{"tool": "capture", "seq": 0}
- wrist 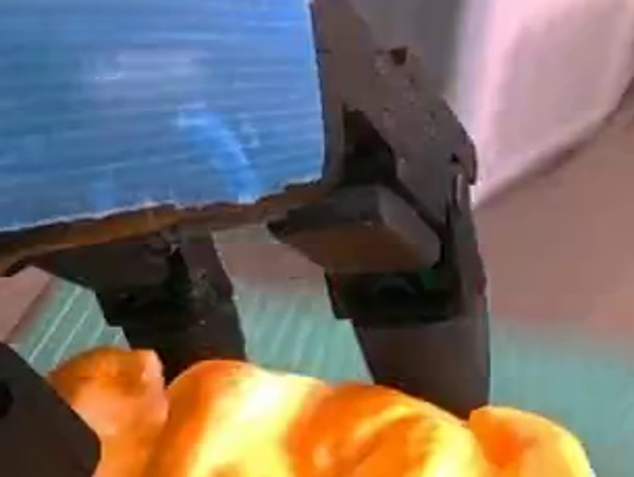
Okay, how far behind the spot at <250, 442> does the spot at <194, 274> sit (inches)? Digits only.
1.2
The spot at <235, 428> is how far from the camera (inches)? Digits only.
4.1
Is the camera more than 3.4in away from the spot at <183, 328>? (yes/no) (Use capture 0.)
Yes
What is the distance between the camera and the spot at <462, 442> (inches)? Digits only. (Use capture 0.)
4.1
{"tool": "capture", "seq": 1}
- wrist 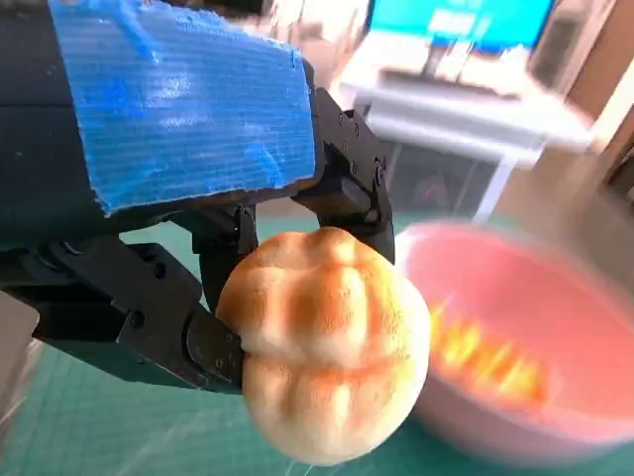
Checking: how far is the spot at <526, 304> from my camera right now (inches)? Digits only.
14.1
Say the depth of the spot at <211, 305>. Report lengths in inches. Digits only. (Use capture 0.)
5.4
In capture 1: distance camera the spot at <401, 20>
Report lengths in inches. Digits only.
43.1
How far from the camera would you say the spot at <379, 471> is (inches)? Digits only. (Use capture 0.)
3.8
